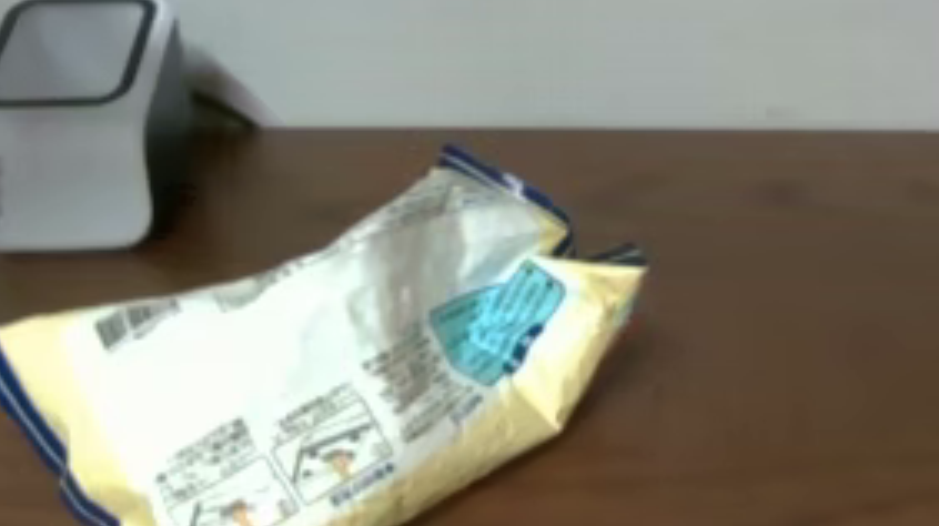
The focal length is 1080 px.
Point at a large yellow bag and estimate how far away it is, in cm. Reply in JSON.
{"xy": [254, 414], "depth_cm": 31.7}
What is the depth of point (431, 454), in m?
0.319
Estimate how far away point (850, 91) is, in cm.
59.1
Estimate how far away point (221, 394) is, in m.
0.316
